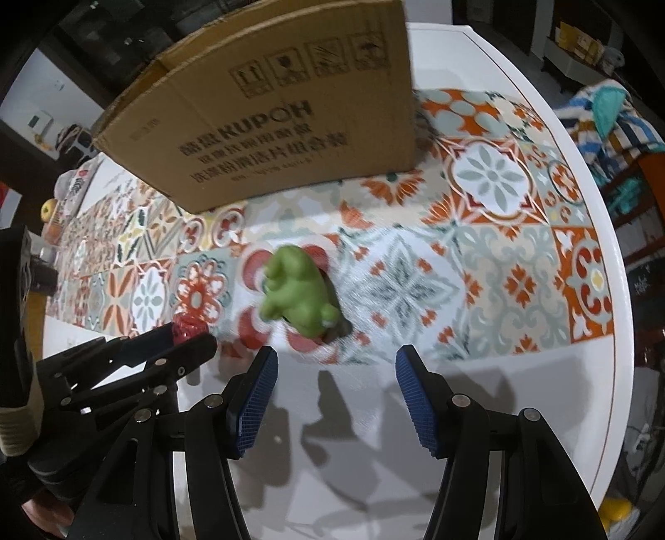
[request] Guess how far pixel (457,416) is from the lens.
[reply] I'd estimate 6.8 centimeters.
[request] Of pixel (253,191) and pixel (367,381), which has the smaller depth?
[reply] Pixel (367,381), I think.
[request] If I'm looking through this camera, how far away is pixel (184,389)?
[reply] 19.7 centimeters from the camera.
[request] I want to know how far pixel (253,191) is from pixel (409,195).
[reply] Around 13.5 centimeters.
[request] Which of pixel (409,195) and pixel (206,116) is at the front, depth-wise?
[reply] Pixel (206,116) is closest.
